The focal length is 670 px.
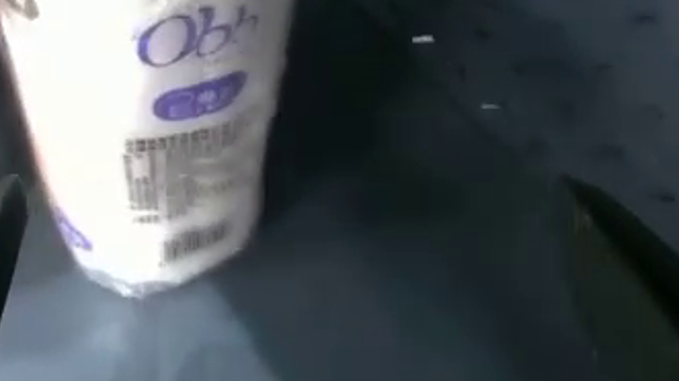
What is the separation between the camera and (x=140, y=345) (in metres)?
0.23

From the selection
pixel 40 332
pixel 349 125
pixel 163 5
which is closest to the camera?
pixel 163 5

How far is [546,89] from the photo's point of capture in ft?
0.97

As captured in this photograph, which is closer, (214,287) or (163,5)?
(163,5)

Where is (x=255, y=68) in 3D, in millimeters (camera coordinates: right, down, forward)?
(-21, -30, 167)

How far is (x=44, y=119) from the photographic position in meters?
0.16

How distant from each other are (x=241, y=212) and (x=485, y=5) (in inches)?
5.71

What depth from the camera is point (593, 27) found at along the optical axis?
0.905ft

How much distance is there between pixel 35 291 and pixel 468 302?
0.16 metres

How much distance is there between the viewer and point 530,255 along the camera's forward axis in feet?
0.97

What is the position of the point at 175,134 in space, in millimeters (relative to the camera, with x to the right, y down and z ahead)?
(-42, -14, 170)

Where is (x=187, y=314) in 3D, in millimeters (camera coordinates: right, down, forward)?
(-55, 45, 240)

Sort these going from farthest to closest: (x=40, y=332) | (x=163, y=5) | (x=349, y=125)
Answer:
(x=349, y=125), (x=40, y=332), (x=163, y=5)

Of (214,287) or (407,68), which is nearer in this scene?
(214,287)

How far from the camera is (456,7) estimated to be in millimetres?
312

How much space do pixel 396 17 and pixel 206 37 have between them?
20.4 cm

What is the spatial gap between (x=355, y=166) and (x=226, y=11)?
0.519 feet

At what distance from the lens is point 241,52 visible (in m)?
0.16

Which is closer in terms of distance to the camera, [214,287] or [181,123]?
[181,123]

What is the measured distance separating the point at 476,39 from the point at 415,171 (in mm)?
63

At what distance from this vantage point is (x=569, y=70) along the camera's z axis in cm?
28.8

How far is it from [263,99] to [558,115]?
157mm

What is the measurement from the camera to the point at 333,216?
0.918 ft
